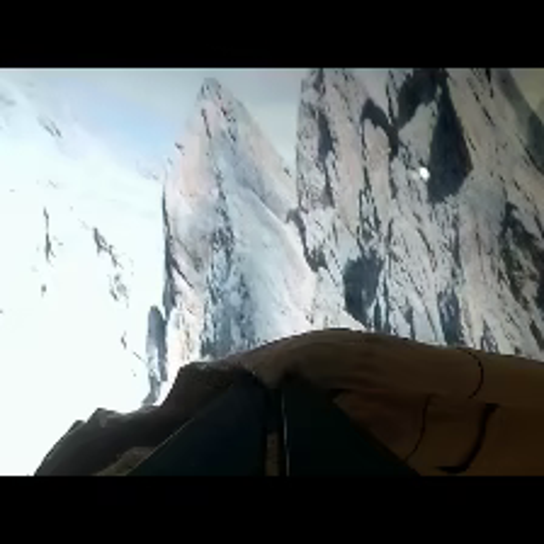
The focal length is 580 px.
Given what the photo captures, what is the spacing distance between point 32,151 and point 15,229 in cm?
6.3

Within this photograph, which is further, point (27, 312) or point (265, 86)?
point (265, 86)

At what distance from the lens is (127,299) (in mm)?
405

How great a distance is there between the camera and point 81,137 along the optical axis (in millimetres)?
435

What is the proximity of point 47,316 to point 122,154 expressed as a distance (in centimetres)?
14.0

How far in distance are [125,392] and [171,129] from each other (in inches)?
8.42

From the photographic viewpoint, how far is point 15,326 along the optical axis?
0.372 metres

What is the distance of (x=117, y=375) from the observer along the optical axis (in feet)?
1.261

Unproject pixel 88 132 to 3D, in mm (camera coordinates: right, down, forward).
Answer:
(-124, -112, 439)

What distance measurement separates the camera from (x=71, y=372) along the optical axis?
37.4 centimetres

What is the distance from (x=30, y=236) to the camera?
395mm

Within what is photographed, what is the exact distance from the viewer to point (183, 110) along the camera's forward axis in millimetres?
481

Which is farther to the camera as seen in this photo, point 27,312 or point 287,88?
point 287,88

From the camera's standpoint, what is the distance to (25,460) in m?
0.348

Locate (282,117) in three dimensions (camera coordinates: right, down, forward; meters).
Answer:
(0.026, -0.146, 0.520)

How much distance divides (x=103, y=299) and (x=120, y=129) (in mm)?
140

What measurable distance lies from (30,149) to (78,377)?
169 millimetres

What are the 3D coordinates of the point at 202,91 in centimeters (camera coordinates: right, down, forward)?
(-4.3, -16.2, 49.5)

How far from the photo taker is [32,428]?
35.5 cm

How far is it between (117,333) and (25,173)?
0.131 metres
